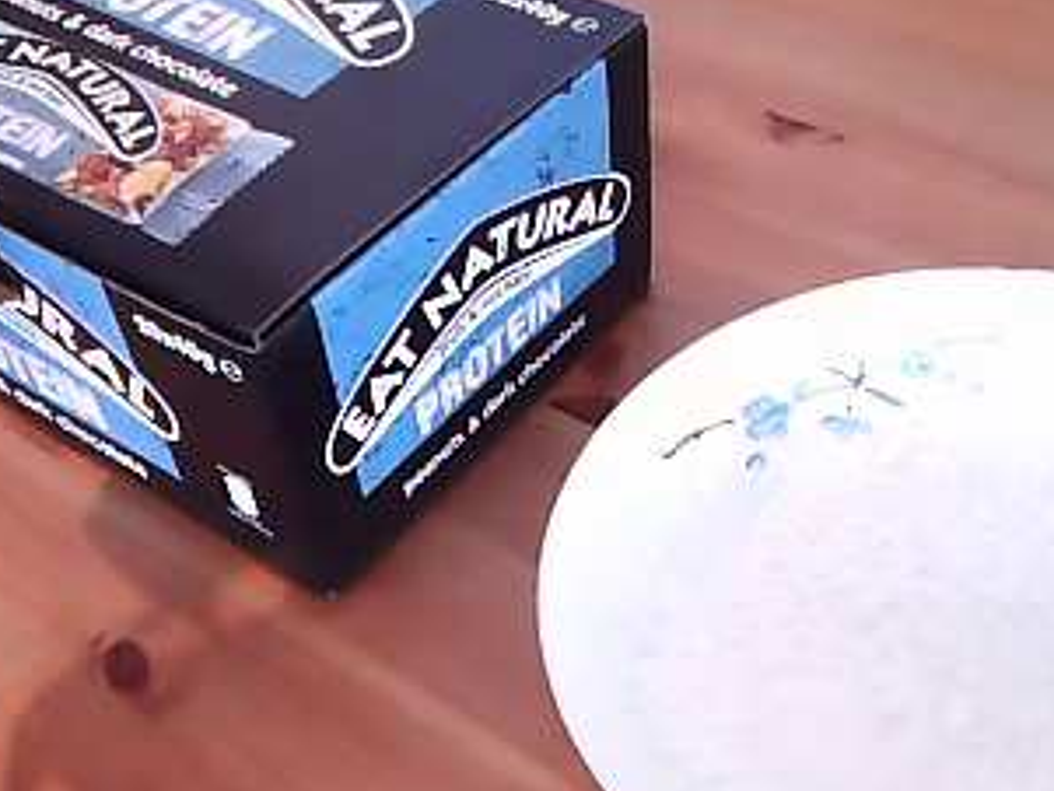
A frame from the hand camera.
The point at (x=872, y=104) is 0 millimetres above the table.
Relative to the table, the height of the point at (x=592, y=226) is 44 millimetres.
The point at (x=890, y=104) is 0 millimetres above the table.
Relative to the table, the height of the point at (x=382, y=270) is 84 millimetres.
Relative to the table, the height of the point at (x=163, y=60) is 93 millimetres.
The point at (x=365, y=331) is 73 millimetres above the table.
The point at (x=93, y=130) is 94 millimetres above the table.
